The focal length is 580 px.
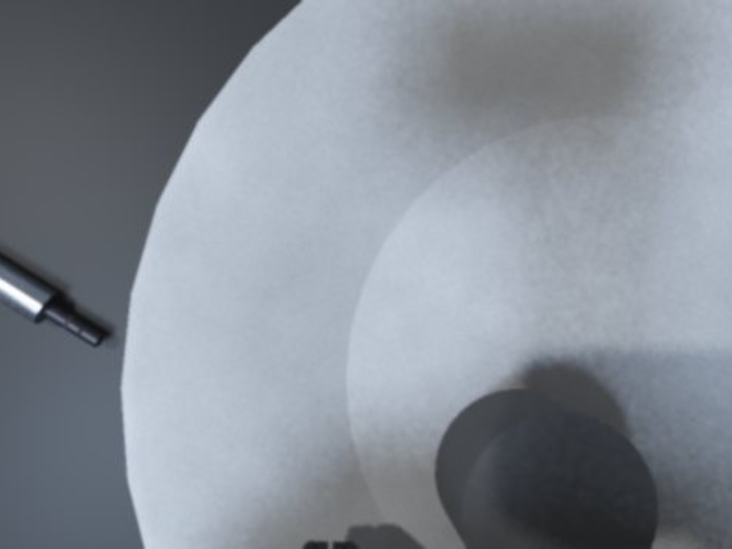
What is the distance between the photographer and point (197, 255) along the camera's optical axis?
0.386 ft

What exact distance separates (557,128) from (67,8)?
4.60 inches

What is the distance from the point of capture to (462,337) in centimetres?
13.5

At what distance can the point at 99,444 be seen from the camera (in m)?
0.131

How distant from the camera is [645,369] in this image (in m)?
0.139

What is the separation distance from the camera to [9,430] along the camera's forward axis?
5.07 inches

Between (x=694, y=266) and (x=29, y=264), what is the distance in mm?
155

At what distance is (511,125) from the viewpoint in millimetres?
136

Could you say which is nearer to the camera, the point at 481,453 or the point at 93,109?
the point at 481,453

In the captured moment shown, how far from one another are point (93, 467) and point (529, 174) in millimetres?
121

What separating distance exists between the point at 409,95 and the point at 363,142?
14 millimetres

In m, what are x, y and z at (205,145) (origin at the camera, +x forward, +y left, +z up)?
(0.116, 0.033, 0.026)

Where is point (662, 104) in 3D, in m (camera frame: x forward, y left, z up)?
(0.139, -0.069, 0.039)

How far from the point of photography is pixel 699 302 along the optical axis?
14.1 centimetres

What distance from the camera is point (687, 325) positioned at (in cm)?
14.0

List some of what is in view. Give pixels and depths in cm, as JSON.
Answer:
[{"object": "plate", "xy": [485, 264], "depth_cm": 13.6}, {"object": "cylinder", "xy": [543, 478], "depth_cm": 11.2}]
